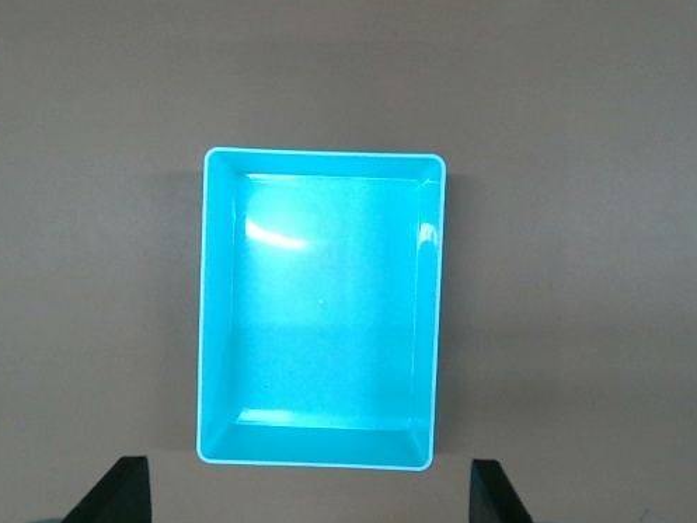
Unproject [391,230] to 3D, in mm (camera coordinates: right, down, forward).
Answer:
(51, -36, 648)

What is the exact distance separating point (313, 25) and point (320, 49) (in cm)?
2.9

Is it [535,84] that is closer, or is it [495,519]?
[495,519]

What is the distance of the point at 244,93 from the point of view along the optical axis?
0.645m

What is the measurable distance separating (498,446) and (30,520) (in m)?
0.577

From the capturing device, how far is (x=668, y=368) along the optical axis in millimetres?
649

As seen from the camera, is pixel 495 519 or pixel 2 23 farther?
pixel 2 23

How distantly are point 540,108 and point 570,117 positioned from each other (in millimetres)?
36

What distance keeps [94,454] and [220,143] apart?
40.4cm

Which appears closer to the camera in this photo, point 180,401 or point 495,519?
point 495,519

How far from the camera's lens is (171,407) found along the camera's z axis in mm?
643

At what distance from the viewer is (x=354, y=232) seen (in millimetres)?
647

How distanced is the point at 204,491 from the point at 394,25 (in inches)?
23.62

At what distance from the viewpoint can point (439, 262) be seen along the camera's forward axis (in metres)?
0.554

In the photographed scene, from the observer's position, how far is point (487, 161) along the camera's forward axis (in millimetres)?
648

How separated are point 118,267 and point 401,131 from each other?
1.222ft

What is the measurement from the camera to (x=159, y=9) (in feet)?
2.115

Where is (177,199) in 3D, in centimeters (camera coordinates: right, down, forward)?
(-20.2, -7.3, 64.4)

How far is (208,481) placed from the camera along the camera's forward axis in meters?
0.643

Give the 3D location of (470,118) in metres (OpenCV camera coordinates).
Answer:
(0.144, -0.168, 0.648)

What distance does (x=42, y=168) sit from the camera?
25.29 inches
